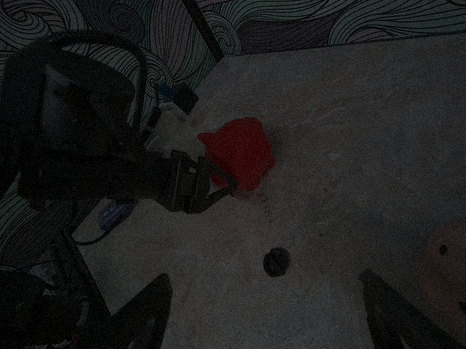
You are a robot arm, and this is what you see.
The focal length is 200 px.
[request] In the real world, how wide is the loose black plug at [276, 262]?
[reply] The real width of the loose black plug at [276, 262] is roughly 38 millimeters.
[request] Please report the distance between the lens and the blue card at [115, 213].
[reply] The blue card at [115, 213] is at a depth of 457 millimeters.
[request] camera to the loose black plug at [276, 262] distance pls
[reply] From where the picture was taken, the loose black plug at [276, 262] is about 275 millimeters away.
